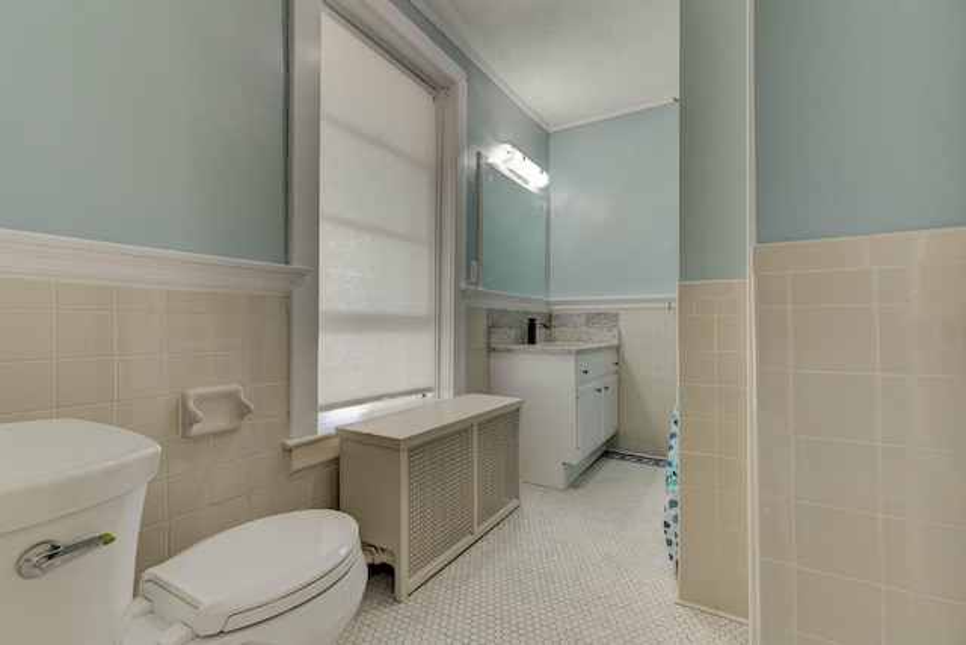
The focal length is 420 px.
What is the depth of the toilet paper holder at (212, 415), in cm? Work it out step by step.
Edge pixels: (179, 415), (253, 405)
True size ≈ 22.1 cm
Size in pixels = √((253 − 179)² + (415 − 405)²) = 75 px
Depth = focal length × true size / size in pixels = 420 × 22.1 / 75 = 123.8 cm
